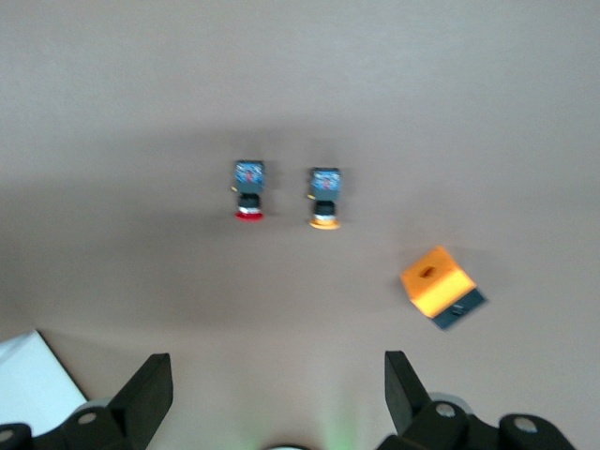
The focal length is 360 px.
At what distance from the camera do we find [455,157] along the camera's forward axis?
0.462 metres

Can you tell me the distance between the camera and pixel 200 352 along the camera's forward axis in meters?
0.591

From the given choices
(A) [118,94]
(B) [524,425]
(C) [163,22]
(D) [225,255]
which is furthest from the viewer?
(D) [225,255]

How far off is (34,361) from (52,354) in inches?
1.26

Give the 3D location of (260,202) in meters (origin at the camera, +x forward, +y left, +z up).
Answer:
(0.494, 0.057, 0.032)

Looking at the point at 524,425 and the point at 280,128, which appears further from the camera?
the point at 280,128

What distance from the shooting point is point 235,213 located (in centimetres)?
50.3

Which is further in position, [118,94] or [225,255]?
[225,255]

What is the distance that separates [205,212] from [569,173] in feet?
1.584

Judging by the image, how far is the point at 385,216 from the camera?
19.47 inches

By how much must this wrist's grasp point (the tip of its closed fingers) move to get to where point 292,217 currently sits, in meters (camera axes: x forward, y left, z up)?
(0.338, 0.002, 0.071)

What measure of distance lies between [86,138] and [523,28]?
21.67 inches

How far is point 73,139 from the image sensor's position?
47.6 centimetres

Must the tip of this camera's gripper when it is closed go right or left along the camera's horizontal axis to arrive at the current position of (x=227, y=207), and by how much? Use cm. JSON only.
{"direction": "left", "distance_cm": 9.2}

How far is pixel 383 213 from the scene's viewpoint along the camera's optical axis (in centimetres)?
49.3

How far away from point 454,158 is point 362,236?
6.15 inches

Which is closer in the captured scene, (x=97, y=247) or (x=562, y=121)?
(x=562, y=121)

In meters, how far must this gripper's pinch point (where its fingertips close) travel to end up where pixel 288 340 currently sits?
0.430

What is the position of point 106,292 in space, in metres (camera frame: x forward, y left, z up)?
(0.557, 0.303, -0.103)

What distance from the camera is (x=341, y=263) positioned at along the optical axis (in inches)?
20.60

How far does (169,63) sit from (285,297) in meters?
0.352

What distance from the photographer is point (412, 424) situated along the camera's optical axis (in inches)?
4.01

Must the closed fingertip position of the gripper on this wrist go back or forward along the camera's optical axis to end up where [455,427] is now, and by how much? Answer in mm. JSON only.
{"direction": "back", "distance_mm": 67}

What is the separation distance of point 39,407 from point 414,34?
2.420 ft

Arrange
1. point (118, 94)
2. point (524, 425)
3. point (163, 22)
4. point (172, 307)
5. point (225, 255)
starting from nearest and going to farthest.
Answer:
1. point (524, 425)
2. point (163, 22)
3. point (118, 94)
4. point (225, 255)
5. point (172, 307)

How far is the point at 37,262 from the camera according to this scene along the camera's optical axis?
54.4 centimetres

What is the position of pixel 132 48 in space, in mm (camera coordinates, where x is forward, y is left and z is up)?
(433, 204, 215)
